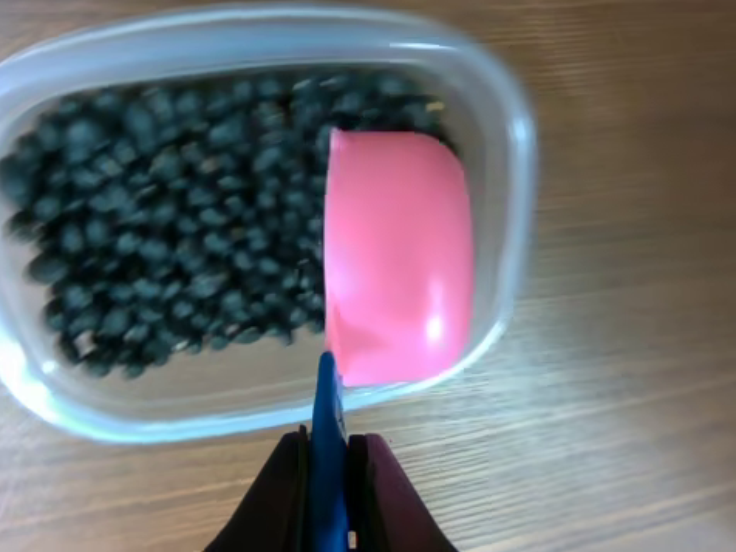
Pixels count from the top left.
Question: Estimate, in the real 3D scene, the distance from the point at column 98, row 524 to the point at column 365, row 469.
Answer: That's roughly 249 millimetres.

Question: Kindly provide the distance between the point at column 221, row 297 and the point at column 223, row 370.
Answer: Around 84 millimetres.

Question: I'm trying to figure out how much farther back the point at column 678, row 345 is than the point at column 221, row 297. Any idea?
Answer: By about 154 millimetres.

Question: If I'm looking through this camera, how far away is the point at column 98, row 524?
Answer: Approximately 255 millimetres.

